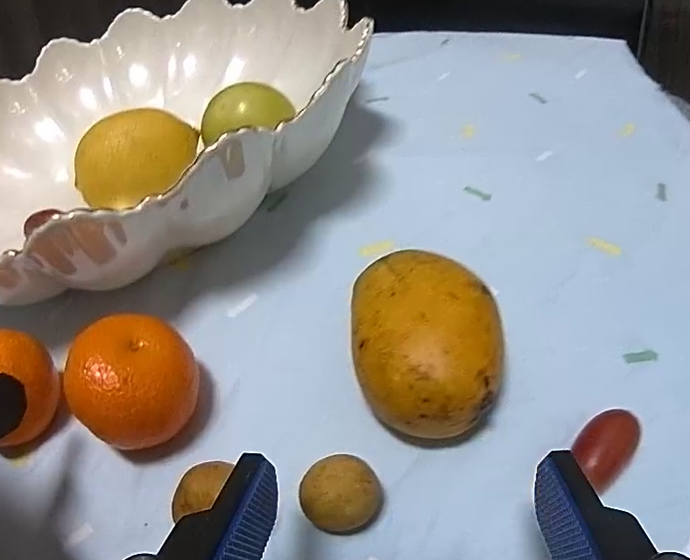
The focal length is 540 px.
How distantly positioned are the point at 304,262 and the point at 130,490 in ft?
0.383

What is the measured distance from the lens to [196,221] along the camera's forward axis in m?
0.196

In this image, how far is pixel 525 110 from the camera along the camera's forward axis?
0.992 ft

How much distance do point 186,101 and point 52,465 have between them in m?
0.260

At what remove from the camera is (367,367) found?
0.157 metres

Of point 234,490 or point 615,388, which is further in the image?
point 615,388

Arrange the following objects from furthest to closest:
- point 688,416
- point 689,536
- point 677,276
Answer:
1. point 677,276
2. point 688,416
3. point 689,536

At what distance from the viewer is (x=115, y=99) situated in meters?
0.349

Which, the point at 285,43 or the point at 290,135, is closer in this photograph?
the point at 290,135

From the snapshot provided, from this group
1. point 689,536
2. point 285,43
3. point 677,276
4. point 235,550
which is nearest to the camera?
point 235,550

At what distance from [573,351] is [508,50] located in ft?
0.926

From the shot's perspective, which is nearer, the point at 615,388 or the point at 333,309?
the point at 615,388

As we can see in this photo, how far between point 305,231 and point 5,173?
222mm

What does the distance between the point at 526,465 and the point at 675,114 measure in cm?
25.1

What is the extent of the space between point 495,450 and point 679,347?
81 millimetres

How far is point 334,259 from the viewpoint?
22.8 centimetres

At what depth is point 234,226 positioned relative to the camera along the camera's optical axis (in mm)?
217

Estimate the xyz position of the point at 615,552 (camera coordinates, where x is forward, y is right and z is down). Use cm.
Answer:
(7.3, 4.4, 4.5)

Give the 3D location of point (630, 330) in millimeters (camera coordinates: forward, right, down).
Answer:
(177, 104, 17)

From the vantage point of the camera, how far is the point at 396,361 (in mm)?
148

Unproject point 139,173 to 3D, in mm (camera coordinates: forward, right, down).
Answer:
(229, -93, -49)

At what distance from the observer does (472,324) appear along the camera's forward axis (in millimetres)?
153

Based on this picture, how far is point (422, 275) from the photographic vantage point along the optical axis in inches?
6.67
